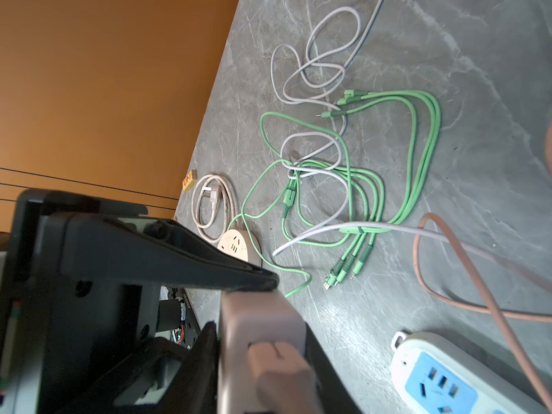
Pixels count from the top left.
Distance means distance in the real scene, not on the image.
the spot at (340, 175) → the spot at (326, 25) length: 22.1 cm.
farther object (the spot at (326, 25) | the spot at (492, 344)): The spot at (326, 25).
the spot at (38, 315) depth estimate: 7.2 cm.
sensor-to-spot at (498, 271) distance: 18.7 cm.
the spot at (303, 296) observed depth: 30.9 cm.
